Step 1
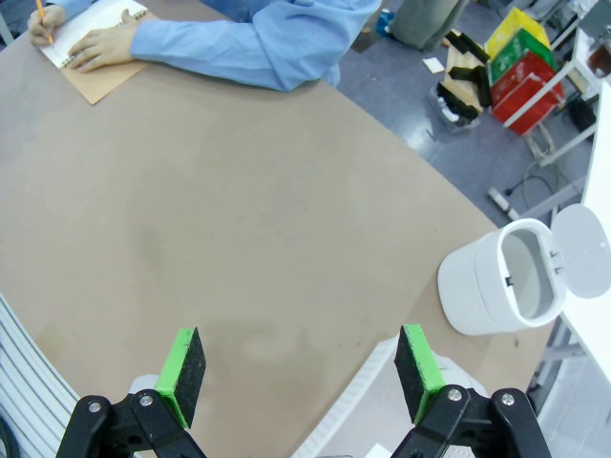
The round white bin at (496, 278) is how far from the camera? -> 35.3 centimetres
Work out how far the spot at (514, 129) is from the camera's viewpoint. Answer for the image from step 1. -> 188.7 centimetres
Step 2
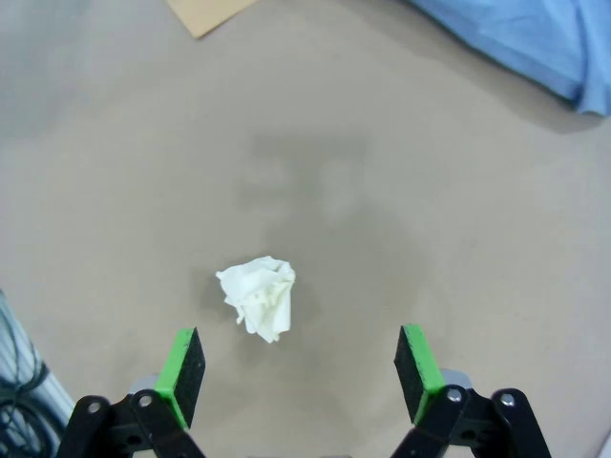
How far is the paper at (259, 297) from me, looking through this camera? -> 21.9 centimetres
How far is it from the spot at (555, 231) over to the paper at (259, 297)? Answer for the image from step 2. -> 23.7 centimetres
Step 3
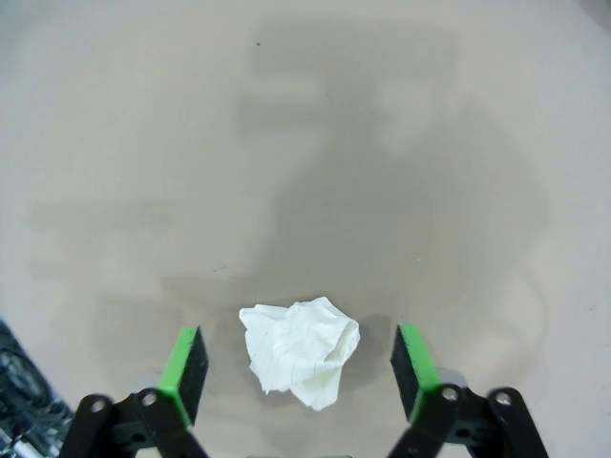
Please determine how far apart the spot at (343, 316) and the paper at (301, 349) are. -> 2.7 centimetres
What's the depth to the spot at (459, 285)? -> 14.2 centimetres
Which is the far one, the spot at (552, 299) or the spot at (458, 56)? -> the spot at (552, 299)
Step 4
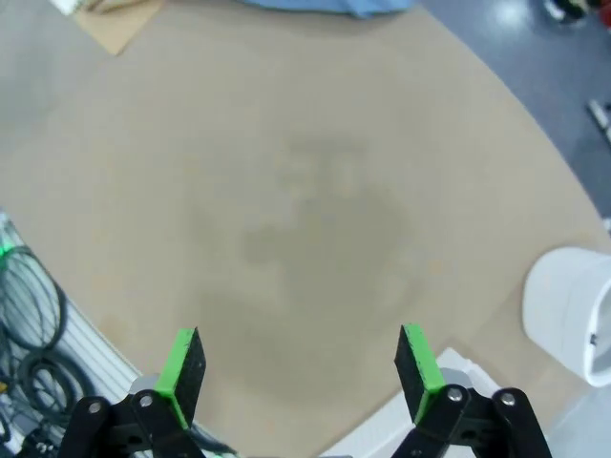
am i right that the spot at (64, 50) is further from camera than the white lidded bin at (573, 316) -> yes
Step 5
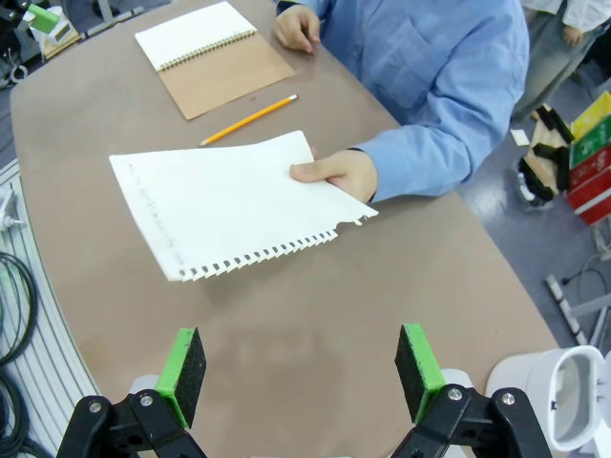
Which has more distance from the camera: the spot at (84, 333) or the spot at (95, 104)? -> the spot at (95, 104)
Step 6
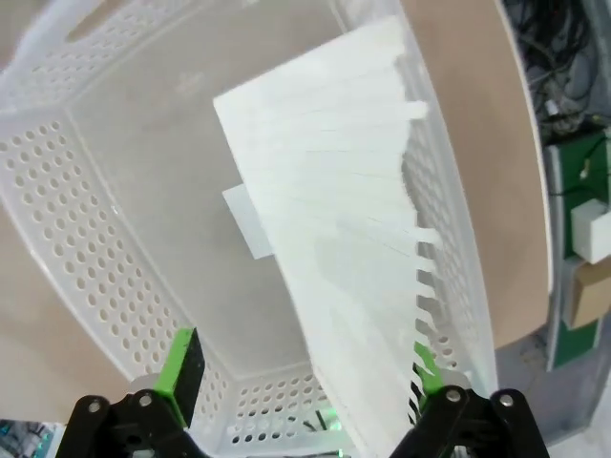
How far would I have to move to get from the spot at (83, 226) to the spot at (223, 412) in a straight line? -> 17.9 centimetres
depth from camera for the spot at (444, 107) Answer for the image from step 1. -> 169.4 centimetres
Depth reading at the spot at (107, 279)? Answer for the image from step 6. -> 19.6 centimetres
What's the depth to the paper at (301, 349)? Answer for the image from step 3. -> 12.2 centimetres
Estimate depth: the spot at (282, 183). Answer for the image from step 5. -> 32.9 centimetres
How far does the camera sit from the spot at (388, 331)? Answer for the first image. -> 44.2 centimetres
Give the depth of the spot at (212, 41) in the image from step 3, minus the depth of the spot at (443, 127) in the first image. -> -163.9 centimetres
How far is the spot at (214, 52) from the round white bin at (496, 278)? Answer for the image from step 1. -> 49.2 centimetres
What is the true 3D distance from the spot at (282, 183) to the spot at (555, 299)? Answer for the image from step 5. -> 183.1 centimetres
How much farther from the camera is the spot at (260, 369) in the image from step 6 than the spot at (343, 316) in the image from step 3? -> 13.4 centimetres
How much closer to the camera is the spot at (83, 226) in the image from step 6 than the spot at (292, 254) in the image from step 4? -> 19.6 centimetres
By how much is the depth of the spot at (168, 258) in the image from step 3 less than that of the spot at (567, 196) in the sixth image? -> 70.9 centimetres
